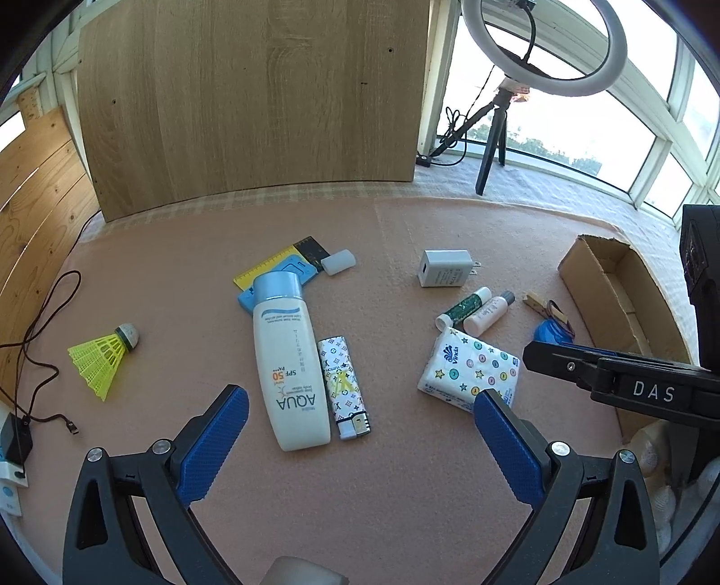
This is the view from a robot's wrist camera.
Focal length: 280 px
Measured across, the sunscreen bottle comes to 1.9 inches.
